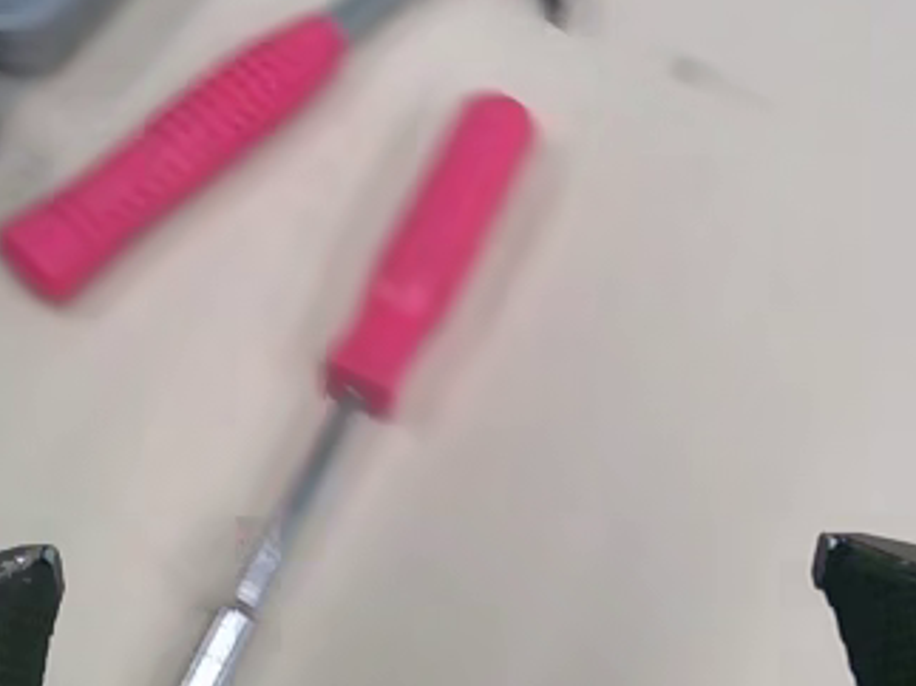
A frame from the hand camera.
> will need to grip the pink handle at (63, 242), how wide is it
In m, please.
0.02 metres.
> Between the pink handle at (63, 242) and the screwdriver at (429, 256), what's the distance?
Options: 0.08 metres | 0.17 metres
0.08 metres
